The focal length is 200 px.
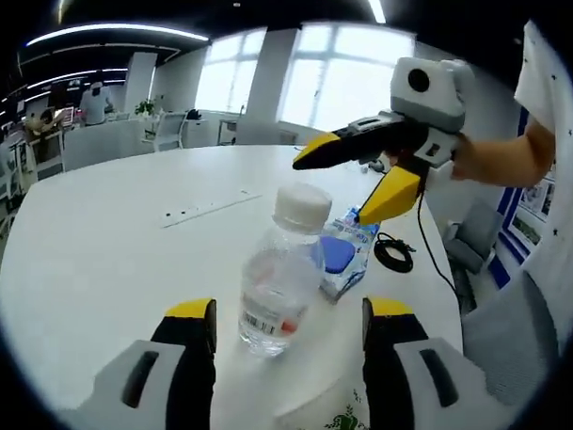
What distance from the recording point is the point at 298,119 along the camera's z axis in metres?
2.61

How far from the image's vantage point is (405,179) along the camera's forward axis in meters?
0.11

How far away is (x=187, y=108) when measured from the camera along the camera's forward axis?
12.425ft

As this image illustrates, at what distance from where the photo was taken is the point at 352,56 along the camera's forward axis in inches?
74.96

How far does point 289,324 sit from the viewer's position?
13.2cm

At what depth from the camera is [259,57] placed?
2522 mm

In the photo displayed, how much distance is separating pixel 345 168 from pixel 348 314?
3.651 ft

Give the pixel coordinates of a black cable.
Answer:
(394, 251)

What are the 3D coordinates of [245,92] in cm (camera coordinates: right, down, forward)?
(-73.3, -213.1, 293.5)

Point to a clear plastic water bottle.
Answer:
(279, 281)

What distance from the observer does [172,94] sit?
13.000ft

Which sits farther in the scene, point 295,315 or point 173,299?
point 173,299

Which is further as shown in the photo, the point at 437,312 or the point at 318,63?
the point at 318,63

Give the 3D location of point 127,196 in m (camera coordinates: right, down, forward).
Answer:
(-0.397, -0.045, 0.375)

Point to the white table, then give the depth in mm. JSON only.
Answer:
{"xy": [123, 254], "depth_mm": 231}

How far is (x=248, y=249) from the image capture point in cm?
32.9

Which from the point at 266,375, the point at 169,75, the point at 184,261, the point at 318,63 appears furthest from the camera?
the point at 169,75

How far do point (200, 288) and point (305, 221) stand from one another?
0.20 meters

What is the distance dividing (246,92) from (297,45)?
1.23 metres

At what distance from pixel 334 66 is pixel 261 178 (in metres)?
2.47
